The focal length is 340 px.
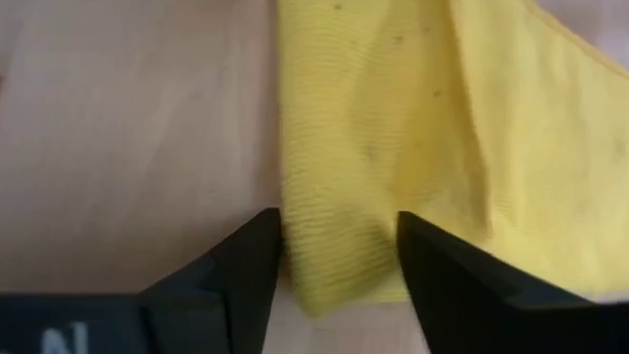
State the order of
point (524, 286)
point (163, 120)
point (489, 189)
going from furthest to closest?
point (489, 189)
point (163, 120)
point (524, 286)

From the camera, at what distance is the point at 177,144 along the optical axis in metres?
0.092

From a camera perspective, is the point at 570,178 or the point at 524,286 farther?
the point at 570,178

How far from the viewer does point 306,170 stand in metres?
0.106

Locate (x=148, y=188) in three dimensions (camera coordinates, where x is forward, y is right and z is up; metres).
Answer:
(0.087, -0.043, -0.003)

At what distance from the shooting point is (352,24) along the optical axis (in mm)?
117

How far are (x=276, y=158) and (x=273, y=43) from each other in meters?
0.036

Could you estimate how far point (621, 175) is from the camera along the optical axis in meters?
0.176

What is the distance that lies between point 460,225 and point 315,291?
6.2cm

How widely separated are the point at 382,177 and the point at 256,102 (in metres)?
0.049

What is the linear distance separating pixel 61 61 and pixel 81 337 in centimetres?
7.0

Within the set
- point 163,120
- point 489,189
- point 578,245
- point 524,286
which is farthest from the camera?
point 578,245

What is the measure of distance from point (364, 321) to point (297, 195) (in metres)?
0.051

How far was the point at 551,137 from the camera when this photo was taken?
0.159 m

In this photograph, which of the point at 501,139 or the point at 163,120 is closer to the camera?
the point at 163,120

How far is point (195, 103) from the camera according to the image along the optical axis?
94mm

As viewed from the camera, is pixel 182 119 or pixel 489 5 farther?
pixel 489 5

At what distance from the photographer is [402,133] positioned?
0.125 meters

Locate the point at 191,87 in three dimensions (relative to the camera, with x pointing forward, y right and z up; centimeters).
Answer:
(9.4, -3.4, 2.5)

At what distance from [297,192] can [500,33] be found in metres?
0.117

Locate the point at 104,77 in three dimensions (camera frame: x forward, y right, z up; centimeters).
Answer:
(8.2, -5.2, 2.5)

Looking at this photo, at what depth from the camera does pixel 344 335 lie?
4.52 inches

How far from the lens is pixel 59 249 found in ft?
0.253
